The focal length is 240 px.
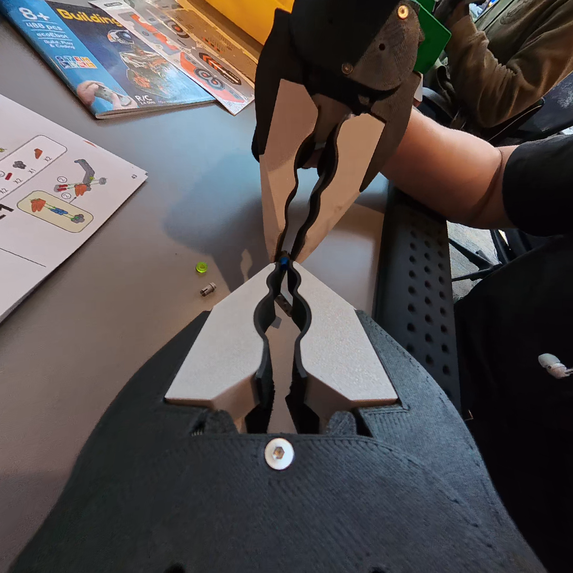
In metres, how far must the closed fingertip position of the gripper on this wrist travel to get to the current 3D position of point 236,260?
0.062

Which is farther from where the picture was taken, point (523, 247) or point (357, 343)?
point (523, 247)

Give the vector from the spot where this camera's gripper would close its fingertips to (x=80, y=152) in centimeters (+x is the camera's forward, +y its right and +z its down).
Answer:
(2.3, -15.0, -8.3)

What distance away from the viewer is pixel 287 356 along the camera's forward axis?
0.612ft

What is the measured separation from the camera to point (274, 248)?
14.9 cm

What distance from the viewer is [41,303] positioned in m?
0.135

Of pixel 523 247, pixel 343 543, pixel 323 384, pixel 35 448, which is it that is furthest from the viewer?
pixel 523 247

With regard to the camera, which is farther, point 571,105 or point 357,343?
point 571,105

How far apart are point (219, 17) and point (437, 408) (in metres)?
0.496

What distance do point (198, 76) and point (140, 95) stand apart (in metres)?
0.081

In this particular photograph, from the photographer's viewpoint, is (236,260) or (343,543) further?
(236,260)

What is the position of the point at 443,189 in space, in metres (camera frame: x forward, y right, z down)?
(0.297, 0.193, -0.120)

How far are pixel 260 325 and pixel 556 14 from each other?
1.065 metres

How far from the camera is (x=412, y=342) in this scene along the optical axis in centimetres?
21.9

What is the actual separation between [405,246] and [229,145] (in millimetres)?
220

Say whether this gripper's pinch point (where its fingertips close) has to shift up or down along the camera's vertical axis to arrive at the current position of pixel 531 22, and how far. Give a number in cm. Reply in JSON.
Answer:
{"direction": "up", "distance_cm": 68.1}

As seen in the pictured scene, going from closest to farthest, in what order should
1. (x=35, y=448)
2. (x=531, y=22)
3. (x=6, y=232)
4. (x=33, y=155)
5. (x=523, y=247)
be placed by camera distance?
(x=35, y=448), (x=6, y=232), (x=33, y=155), (x=531, y=22), (x=523, y=247)

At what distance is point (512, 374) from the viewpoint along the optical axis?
0.223 meters

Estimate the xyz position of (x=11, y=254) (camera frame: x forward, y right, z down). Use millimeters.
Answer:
(134, -153, -18)

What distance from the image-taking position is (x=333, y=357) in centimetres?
7.6

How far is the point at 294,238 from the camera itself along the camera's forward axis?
24.2 cm

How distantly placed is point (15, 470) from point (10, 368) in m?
0.046

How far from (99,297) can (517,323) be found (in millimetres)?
353

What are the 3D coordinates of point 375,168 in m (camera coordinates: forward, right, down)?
(0.144, 0.053, -0.071)

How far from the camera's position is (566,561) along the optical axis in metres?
0.179

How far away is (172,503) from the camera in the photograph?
0.044 metres

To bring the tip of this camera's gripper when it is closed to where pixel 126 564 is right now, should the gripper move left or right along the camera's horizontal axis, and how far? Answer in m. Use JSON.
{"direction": "left", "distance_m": 0.025}
